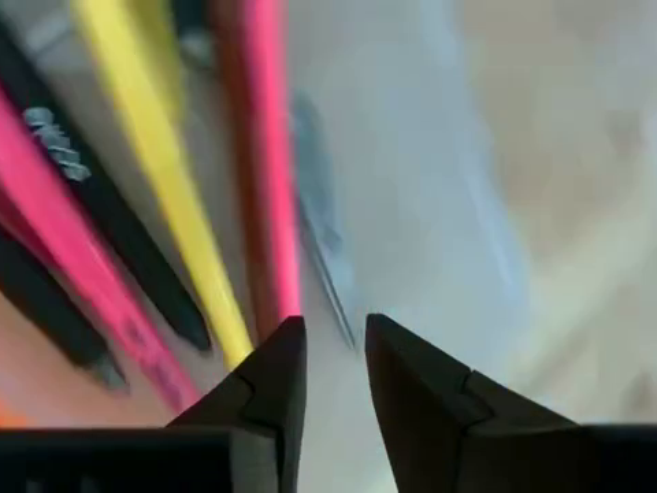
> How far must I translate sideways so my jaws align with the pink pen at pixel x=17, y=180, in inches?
2.8 inches left.
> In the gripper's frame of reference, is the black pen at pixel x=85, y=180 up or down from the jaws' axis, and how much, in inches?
1.4 inches up.
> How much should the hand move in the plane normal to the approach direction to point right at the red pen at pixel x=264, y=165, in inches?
0.7 inches left and 1.4 inches up.
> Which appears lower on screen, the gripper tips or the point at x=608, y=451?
The point at x=608, y=451.
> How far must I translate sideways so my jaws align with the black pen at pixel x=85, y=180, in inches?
2.3 inches left.
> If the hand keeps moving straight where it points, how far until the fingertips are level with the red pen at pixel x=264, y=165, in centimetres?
2.3 centimetres.
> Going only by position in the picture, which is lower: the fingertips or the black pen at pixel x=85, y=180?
The fingertips.
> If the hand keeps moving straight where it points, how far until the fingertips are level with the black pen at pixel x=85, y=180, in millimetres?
8 millimetres.
